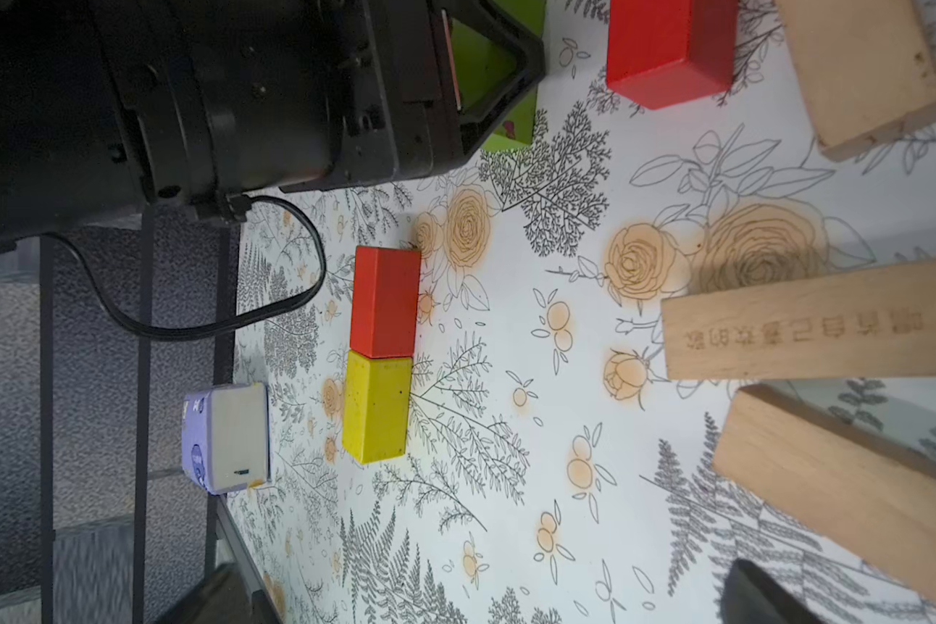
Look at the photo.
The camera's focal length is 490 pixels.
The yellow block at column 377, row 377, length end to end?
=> The overall length of the yellow block at column 377, row 377 works out to 59 mm.
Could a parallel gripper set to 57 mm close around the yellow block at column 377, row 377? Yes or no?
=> yes
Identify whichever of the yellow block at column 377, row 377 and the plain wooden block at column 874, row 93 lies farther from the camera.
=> Measured from the camera, the farther of the yellow block at column 377, row 377 and the plain wooden block at column 874, row 93 is the yellow block.
